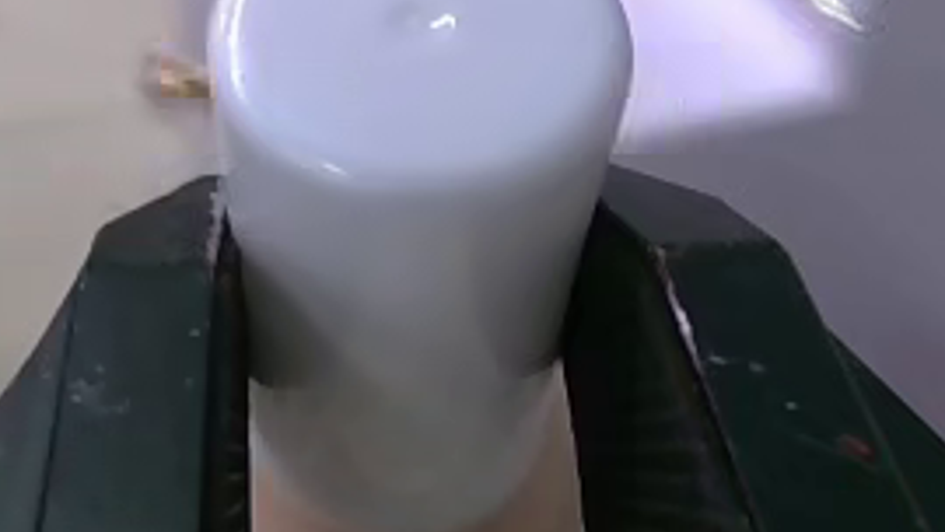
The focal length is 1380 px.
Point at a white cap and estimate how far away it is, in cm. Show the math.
Position in the image: (414, 131)
Edges: (229, 218), (589, 218)
Span in pixels = 589 - 229 = 360 px
Physical span: about 2.2 cm
Distance = focal length * physical span / span in pixels = 1380 * 2.2 / 360 = 8.4 cm
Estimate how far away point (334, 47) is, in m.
0.082
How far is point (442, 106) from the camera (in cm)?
7.8
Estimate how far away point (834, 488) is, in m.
0.062
